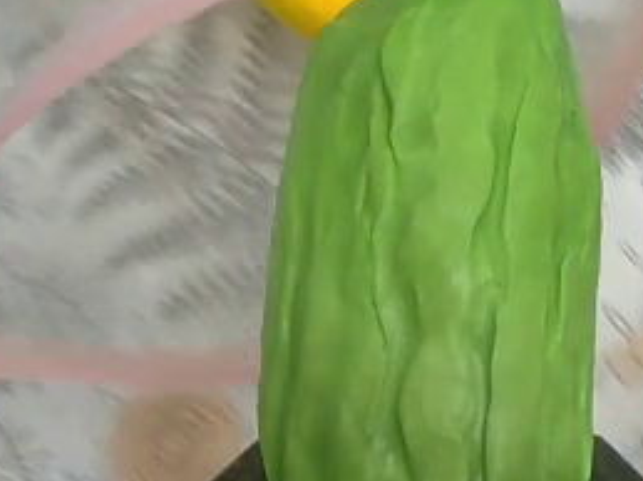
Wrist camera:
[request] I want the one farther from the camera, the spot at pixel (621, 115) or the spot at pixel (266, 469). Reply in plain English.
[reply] Farther: the spot at pixel (621, 115)
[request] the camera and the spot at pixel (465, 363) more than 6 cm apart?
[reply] Yes
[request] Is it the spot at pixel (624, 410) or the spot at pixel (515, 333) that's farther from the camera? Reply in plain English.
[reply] The spot at pixel (624, 410) is further.
